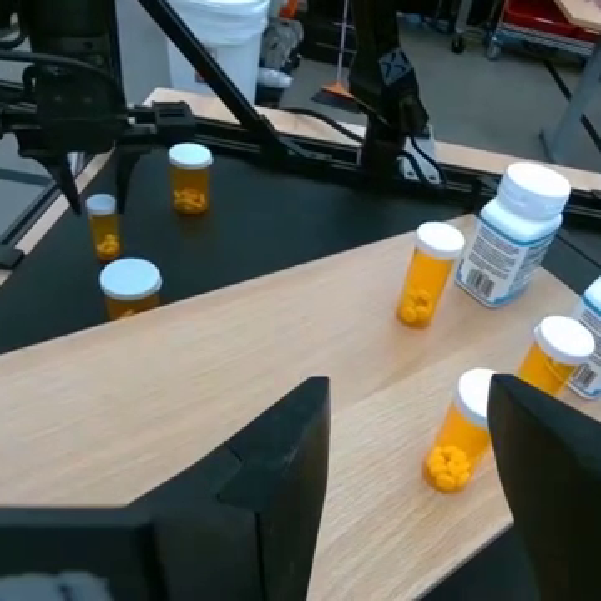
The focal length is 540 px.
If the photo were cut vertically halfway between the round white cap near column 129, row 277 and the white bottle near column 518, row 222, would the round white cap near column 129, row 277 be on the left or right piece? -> left
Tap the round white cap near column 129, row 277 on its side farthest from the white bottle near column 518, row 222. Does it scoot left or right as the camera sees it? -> right
